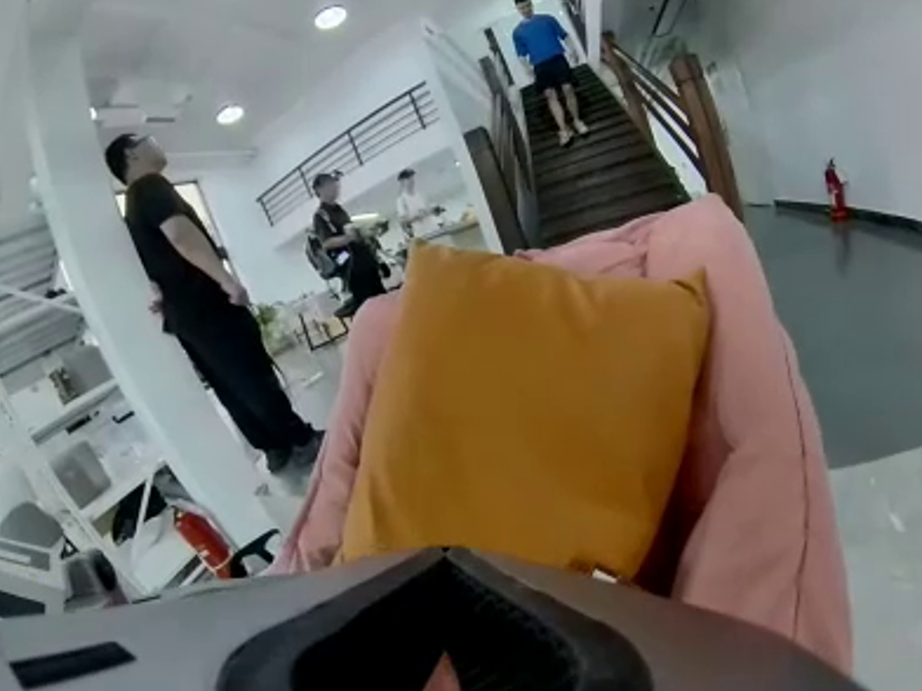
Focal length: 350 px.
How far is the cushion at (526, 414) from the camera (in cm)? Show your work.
Real size ~ 33.9 cm
Opposite edges: (372, 400), (686, 430)
Apparent size = sqrt((686 - 372)**2 + (430 - 400)**2) = 315 px
Distance from the camera = focal length * real size / apparent size = 350 * 33.9 / 315 = 37.7 cm
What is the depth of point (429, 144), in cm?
557.0
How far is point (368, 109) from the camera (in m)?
5.543
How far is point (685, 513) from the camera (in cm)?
33.5
